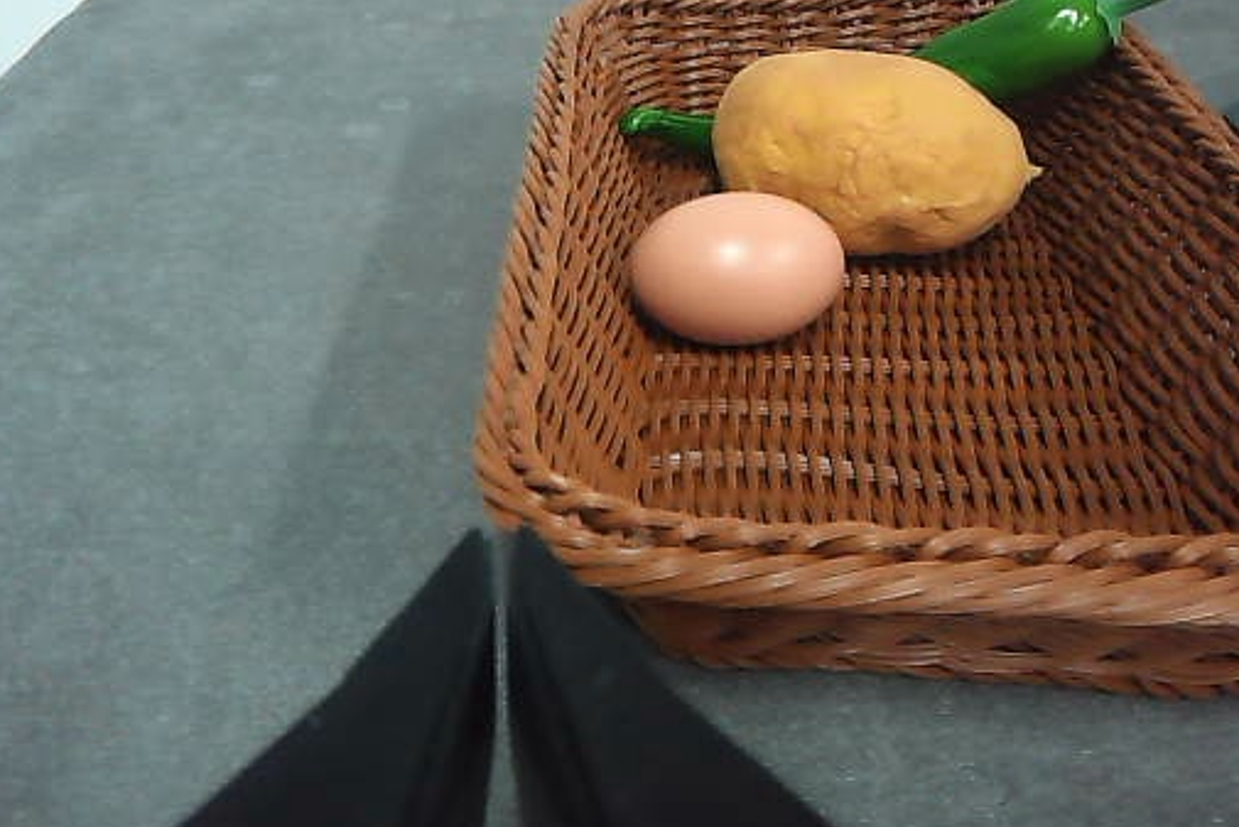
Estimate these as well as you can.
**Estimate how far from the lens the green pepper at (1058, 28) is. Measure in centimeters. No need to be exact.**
36 cm

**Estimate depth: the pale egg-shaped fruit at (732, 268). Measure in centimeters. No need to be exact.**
30 cm

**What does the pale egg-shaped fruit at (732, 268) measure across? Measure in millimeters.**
58 mm

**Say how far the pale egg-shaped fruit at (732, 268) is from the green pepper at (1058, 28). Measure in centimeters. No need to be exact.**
15 cm

